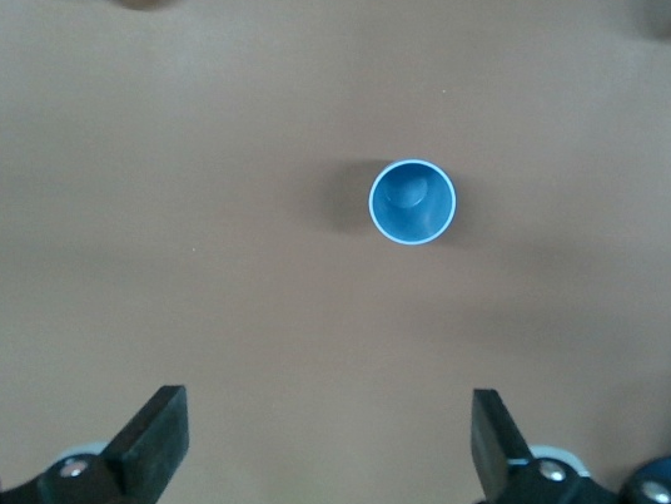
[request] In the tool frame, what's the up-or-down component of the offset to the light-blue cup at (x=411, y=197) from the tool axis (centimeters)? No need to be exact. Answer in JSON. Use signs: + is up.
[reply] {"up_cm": 4}
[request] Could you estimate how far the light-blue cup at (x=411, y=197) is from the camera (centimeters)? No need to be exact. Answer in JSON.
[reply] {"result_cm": 54}
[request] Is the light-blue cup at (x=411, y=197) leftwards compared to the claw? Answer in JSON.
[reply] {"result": false}
